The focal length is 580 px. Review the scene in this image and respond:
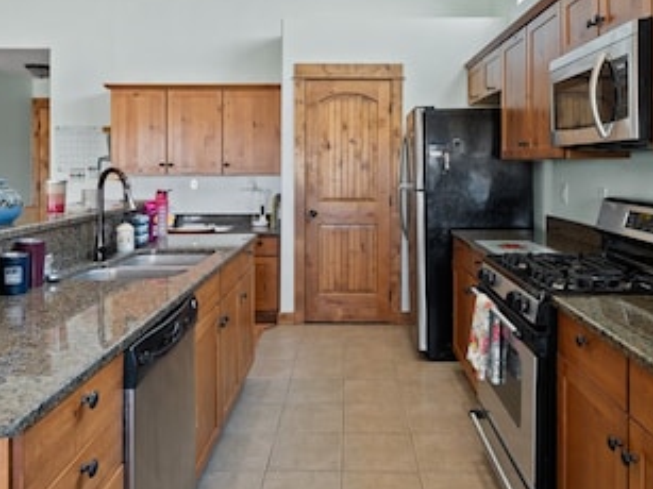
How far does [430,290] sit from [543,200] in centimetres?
97

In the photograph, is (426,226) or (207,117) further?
(207,117)

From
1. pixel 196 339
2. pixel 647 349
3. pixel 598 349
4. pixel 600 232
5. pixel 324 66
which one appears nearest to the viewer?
pixel 647 349

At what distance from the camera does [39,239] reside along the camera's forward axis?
7.69 feet

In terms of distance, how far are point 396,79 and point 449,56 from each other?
50cm

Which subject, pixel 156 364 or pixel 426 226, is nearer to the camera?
pixel 156 364

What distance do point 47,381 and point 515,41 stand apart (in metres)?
3.01

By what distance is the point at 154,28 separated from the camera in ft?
17.4

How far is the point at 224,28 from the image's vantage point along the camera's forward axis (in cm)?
525

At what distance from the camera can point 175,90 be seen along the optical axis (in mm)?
5048

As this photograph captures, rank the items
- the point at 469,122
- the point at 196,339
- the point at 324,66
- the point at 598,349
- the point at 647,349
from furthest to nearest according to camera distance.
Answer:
1. the point at 324,66
2. the point at 469,122
3. the point at 196,339
4. the point at 598,349
5. the point at 647,349

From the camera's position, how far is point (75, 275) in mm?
2533

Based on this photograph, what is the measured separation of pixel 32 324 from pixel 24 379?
0.50 m

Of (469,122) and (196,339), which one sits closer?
(196,339)

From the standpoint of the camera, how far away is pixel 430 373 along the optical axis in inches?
150

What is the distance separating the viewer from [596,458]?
167cm

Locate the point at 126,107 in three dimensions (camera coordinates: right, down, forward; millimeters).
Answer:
(-1767, -1242, 5083)

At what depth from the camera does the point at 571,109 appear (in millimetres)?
2398

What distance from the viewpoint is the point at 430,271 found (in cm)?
395

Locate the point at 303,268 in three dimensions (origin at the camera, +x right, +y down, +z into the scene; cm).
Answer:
(-18, 18, 487)

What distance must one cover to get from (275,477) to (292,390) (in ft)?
3.09

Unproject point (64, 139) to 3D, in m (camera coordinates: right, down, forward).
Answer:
(-2.47, -1.03, 5.49)

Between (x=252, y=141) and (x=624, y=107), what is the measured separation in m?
3.65
